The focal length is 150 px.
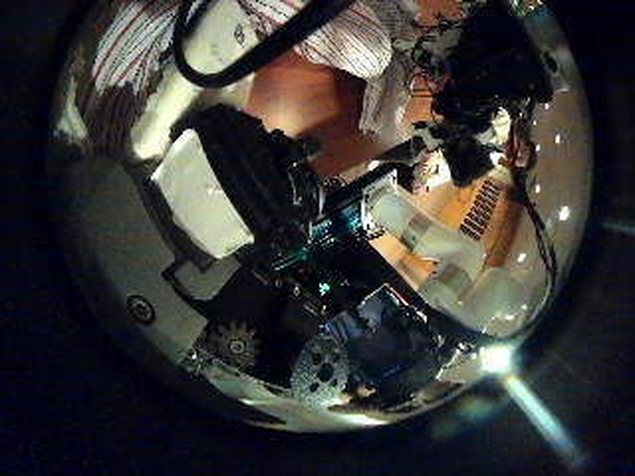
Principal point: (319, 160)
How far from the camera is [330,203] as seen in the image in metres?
0.345

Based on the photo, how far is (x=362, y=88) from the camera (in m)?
0.195

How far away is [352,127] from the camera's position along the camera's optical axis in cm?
21.2

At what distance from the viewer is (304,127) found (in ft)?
0.590

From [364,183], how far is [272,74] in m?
0.321

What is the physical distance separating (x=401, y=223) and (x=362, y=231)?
0.157m

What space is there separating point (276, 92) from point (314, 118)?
0.180 feet

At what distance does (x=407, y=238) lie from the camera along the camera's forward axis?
28.3 centimetres

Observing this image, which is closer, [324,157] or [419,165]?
[324,157]

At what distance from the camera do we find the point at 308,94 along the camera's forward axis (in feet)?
0.546

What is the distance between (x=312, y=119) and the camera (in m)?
0.181

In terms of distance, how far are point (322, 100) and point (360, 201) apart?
283 mm

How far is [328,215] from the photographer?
34.1 cm

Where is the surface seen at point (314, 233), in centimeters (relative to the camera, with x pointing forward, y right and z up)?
(34.3, -1.3, -17.6)

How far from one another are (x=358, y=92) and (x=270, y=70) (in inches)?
4.68

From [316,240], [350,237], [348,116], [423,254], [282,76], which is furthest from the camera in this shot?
[350,237]

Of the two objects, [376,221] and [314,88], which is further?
[376,221]

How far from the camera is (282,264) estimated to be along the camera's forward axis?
33.7 cm

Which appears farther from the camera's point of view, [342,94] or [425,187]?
[425,187]

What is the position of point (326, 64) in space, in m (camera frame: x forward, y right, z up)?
(0.158, 0.008, 0.113)

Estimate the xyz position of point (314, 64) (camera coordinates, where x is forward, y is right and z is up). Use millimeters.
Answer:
(155, -6, 111)

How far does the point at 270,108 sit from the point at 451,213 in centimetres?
539.9

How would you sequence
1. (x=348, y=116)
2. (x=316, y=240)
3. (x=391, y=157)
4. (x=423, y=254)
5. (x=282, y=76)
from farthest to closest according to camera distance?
1. (x=391, y=157)
2. (x=316, y=240)
3. (x=423, y=254)
4. (x=348, y=116)
5. (x=282, y=76)
